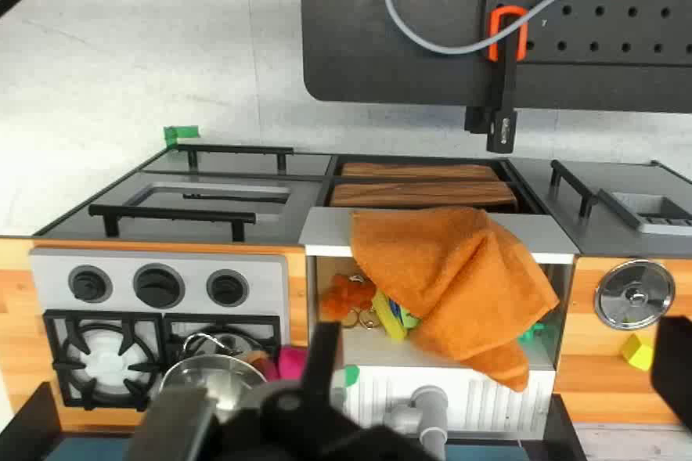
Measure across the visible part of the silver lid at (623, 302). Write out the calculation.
Physical size ≈ 9.9 cm
Endpoints: (601, 319), (666, 271)
Size in pixels = √((666 - 601)² + (319 - 271)²) = 81 px
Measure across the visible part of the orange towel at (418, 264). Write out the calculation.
Physical size ≈ 25.5 cm
Endpoints: (351, 235), (539, 318)
Size in pixels = √((539 - 351)² + (318 - 235)²) = 206 px
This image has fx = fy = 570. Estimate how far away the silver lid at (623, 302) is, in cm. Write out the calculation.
Depth = focal length · physical size / size in pixels = 570 · 9.9 / 81 = 69.7 cm
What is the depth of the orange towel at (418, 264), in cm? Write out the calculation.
Depth = focal length · physical size / size in pixels = 570 · 25.5 / 206 = 70.6 cm
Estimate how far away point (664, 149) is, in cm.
127.0
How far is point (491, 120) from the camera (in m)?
0.513
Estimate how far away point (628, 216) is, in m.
0.879
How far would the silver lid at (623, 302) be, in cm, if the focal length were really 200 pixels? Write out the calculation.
Depth = focal length · physical size / size in pixels = 200 · 9.9 / 81 = 24.4 cm
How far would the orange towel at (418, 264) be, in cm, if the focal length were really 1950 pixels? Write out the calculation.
Depth = focal length · physical size / size in pixels = 1950 · 25.5 / 206 = 241.4 cm
